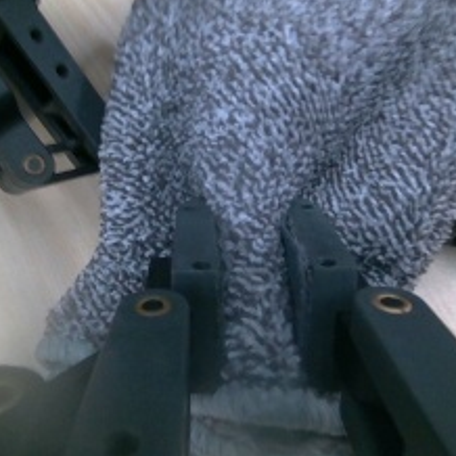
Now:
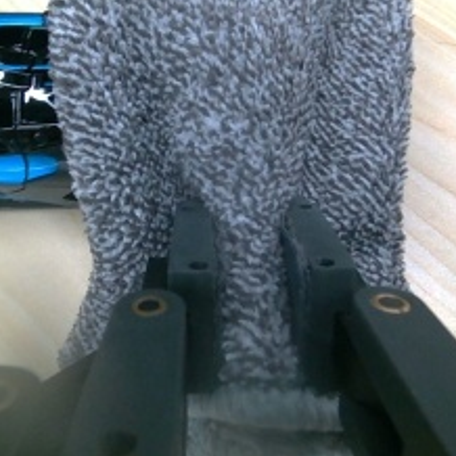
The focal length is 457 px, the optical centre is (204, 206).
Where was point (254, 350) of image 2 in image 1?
moved
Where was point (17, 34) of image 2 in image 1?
moved
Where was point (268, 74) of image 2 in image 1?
moved
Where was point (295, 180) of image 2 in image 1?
moved
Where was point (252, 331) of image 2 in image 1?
moved
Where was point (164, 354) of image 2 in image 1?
on the gripper
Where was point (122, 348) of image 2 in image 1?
on the gripper
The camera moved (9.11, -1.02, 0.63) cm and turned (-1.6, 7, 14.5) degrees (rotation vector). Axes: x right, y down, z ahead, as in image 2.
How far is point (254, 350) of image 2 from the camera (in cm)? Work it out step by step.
In image 1: it moved, so can't triangulate
Depth ≈ 8.2 cm
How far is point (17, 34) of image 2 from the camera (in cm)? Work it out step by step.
In image 1: it moved, so can't triangulate
Depth ≈ 14.3 cm
